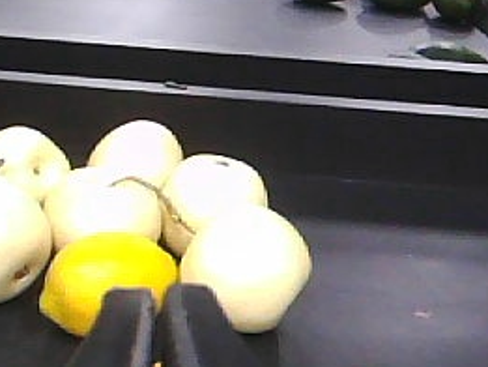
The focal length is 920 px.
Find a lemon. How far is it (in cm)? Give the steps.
Position in the image: (105, 261)
Edges: (39, 305), (164, 250)
Size in pixels = sqrt((164 - 39)**2 + (305 - 250)**2) = 137 px
Real size ~ 8.6 cm
Depth = focal length * real size / size in pixels = 920 * 8.6 / 137 = 57.8 cm
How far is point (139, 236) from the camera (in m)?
0.606
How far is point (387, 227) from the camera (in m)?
0.755
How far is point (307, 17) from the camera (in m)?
1.306
